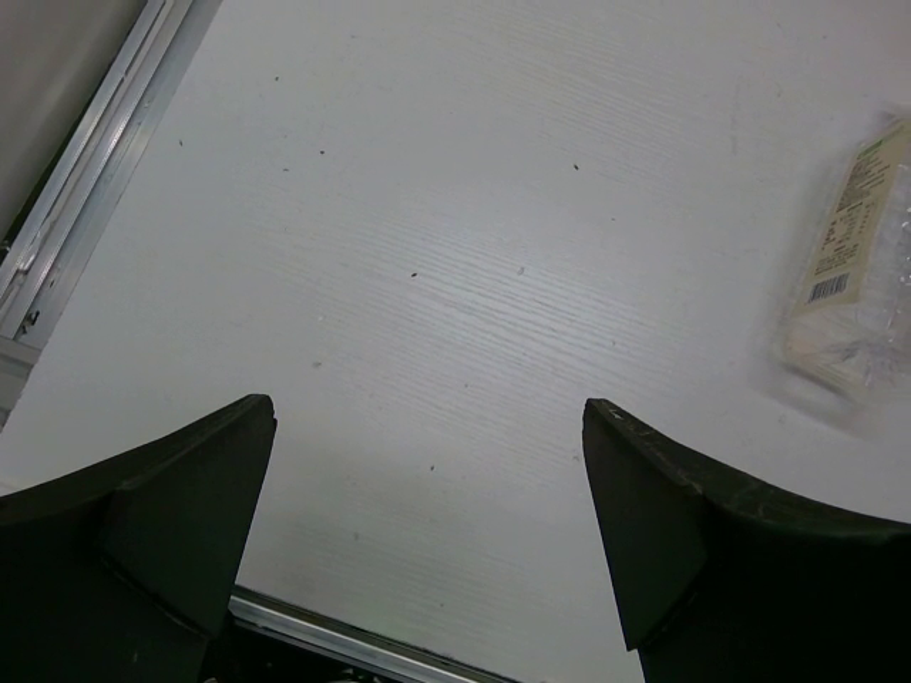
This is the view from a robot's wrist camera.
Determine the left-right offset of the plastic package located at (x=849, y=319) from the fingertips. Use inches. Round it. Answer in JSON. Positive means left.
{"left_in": -9}

